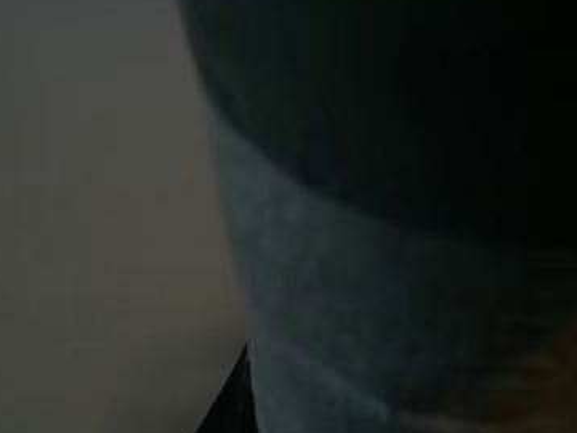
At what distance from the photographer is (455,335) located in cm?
5.0

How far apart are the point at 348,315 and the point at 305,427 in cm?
1.3

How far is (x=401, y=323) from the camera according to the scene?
51 millimetres

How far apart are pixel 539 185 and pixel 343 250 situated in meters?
0.015

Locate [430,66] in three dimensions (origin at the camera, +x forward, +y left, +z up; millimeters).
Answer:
(47, -10, 11)

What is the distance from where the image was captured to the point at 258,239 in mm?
56

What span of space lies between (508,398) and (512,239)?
14 mm

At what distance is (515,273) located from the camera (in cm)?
4.8

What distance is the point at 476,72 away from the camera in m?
0.046

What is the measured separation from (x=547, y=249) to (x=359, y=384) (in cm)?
1.9

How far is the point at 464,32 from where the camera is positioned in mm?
46

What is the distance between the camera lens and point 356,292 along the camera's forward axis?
5.2cm

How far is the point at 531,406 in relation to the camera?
0.053m

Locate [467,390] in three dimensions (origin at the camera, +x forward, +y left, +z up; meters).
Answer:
(0.052, -0.015, -0.014)
